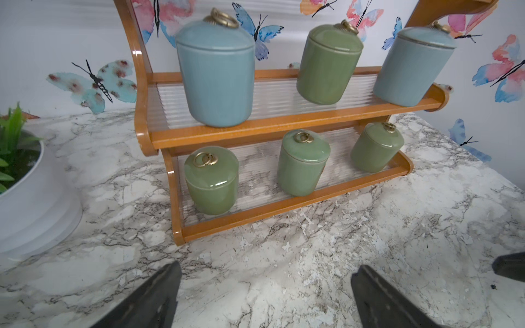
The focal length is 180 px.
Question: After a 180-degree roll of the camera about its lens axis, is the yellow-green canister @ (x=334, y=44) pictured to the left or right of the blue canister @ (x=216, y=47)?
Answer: Left

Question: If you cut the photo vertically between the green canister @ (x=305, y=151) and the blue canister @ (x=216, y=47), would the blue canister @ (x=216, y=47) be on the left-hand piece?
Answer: Yes

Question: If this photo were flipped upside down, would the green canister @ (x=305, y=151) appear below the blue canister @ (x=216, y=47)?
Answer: No

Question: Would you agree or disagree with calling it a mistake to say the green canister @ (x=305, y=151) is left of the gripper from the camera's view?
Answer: Agree

